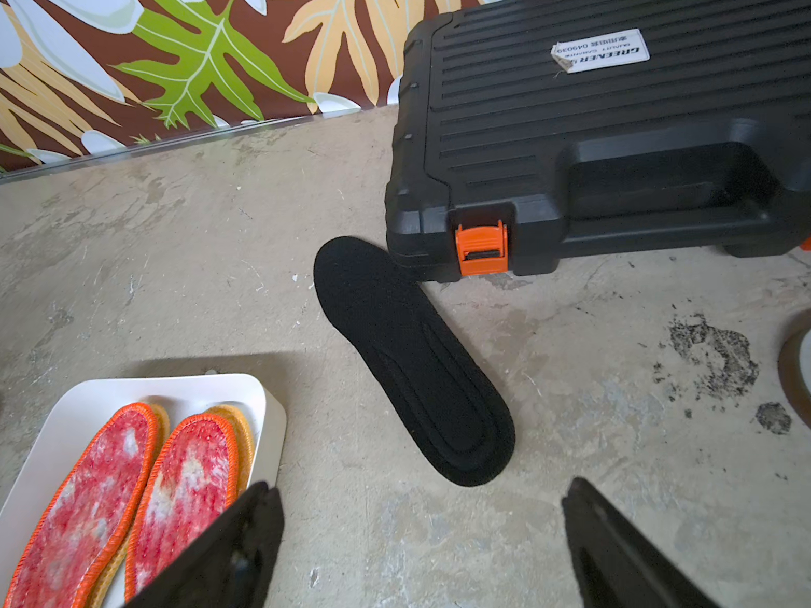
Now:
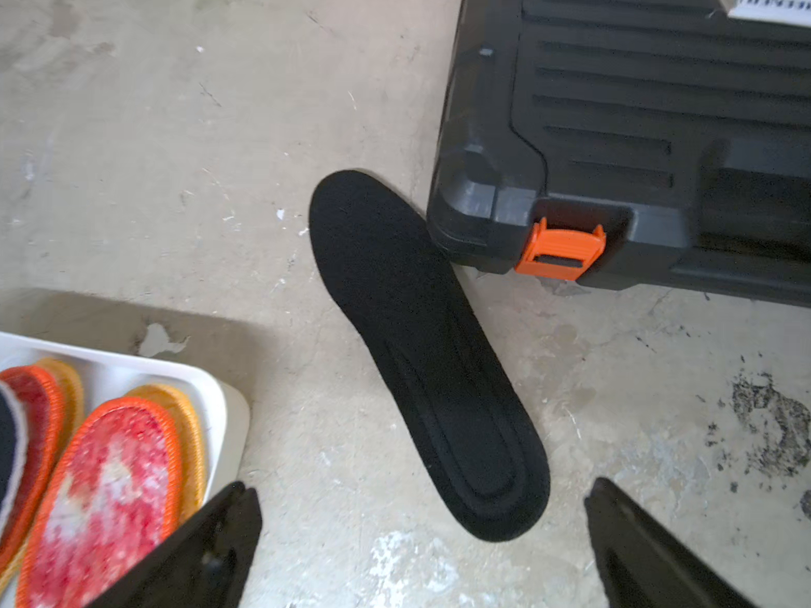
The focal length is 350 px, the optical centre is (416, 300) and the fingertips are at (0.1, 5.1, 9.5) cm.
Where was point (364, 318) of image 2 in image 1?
[357, 334]
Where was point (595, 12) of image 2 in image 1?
[477, 95]
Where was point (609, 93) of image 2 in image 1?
[490, 137]
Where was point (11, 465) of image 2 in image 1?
[123, 472]
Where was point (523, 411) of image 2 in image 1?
[488, 382]
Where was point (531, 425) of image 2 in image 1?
[496, 392]
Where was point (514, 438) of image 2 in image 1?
[482, 404]
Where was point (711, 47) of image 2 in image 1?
[558, 93]
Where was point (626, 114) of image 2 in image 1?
[503, 147]
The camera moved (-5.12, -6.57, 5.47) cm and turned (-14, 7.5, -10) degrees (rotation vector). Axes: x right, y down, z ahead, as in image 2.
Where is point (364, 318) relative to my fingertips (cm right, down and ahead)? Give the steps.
Match in image 1: (357, 334)
Lens distortion: small
Without the rotation = (357, 334) rotated by (14, -7.5, 10) degrees = (310, 233)
Parallax in y = 233 - 318 = -85 px
Pixels from centre = 233 - 300 = -67 px
Depth = (focal length * move down - pixels from centre * move ahead) / parallax = (350 * (-6.57) - (-67) * 5.47) / (-85) = (-2299.5 - (-366.49)) / (-85) = -1933.01 / (-85) = 22.7 cm
Right of the camera: about -3.3 cm
Down from the camera: about 1.0 cm
Offset = (right, down, depth) - fingertips = (-3.3, 1.0, 22.7) - (0.1, 5.1, 9.5) = (-3.4, -4.1, 13.2) cm
Between the fingers? no
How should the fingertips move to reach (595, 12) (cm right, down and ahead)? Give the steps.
Match in image 1: (477, 95)
Lens distortion: small
Without the rotation = (477, 95) rotated by (14, -7.5, 10) degrees = (487, -21)
Parallax in x = 487 - 595 = -108 px
Pixels from centre = 487 - 416 = 71 px
Depth = (focal length * move right - pixels from centre * move ahead) / parallax = (350 * (-5.12) - 71 * 5.47) / (-108) = (-1792 - 388.37) / (-108) = -2180.37 / (-108) = 20.2 cm
Right of the camera: about 10.4 cm
Down from the camera: about -15.6 cm
Offset = (right, down, depth) - fingertips = (10.4, -15.6, 20.2) - (0.1, 5.1, 9.5) = (10.3, -20.7, 10.7) cm
Between the fingers? no
